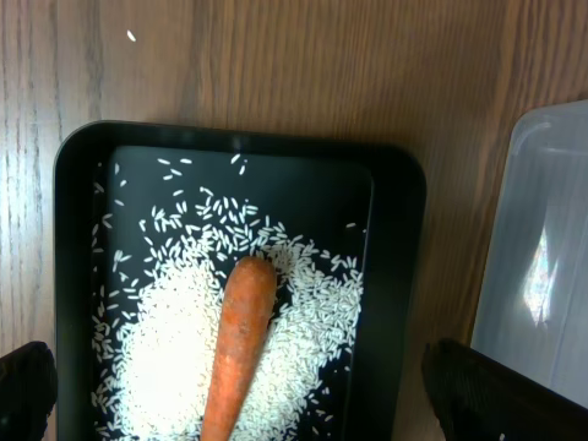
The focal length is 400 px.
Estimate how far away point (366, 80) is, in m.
0.237
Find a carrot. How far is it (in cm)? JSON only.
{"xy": [251, 286], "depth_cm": 21.9}
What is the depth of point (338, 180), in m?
0.242
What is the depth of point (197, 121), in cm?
22.6
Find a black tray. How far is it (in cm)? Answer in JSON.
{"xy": [396, 178], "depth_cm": 22.6}
